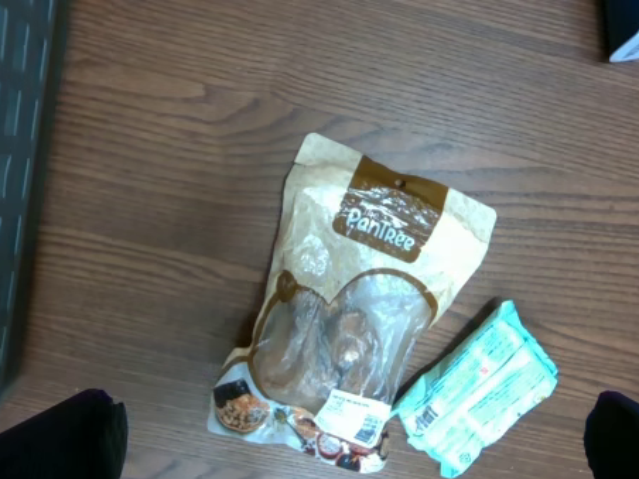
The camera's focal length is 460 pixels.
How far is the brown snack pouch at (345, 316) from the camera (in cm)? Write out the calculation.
Real size ≈ 21.5 cm
Edges: (293, 447), (402, 176)
Size in the image = sqrt((402 - 293)^2 + (447 - 176)^2) = 292 px
Distance from the camera = focal length * real size / size in the image = 460 * 21.5 / 292 = 33.9 cm
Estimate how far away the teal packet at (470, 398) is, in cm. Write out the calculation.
Real size ≈ 12.1 cm
Edges: (416, 448), (535, 341)
Size in the image = sqrt((535 - 416)^2 + (448 - 341)^2) = 160 px
Distance from the camera = focal length * real size / size in the image = 460 * 12.1 / 160 = 34.8 cm
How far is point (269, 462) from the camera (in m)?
0.364
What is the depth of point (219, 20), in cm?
32.8
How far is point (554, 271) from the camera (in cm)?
36.6
